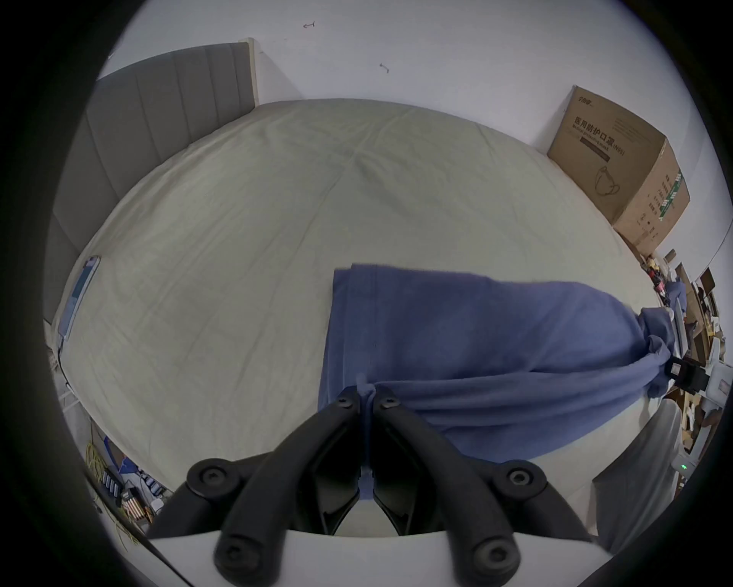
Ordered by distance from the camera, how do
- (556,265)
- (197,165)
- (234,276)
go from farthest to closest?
(197,165) → (556,265) → (234,276)

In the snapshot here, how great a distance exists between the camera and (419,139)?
0.391 meters

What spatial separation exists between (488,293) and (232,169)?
402mm

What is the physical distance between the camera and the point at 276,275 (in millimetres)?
172

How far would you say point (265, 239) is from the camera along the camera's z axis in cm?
19.3

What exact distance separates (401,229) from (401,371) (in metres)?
0.142

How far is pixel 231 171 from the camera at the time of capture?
27.2 cm

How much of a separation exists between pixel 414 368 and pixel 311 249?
133 millimetres

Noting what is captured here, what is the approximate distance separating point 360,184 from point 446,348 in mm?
222

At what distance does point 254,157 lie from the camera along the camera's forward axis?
0.976 ft

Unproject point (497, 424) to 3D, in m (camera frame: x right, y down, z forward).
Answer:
(0.097, 0.097, 0.123)

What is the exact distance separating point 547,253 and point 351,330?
0.286 metres

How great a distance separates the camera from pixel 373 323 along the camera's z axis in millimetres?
152

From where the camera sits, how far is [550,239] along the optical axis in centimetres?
25.1

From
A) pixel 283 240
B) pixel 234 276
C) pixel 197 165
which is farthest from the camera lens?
pixel 197 165

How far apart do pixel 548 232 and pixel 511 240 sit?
11.9cm

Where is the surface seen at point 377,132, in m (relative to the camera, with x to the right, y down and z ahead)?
(0.024, -0.359, 0.392)

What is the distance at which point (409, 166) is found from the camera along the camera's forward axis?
300mm

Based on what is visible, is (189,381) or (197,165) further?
(197,165)

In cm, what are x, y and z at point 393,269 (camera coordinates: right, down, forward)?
(2.2, -2.1, 18.3)

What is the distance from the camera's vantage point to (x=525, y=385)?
128 mm

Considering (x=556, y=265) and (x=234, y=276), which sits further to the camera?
(x=556, y=265)

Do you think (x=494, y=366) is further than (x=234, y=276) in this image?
No
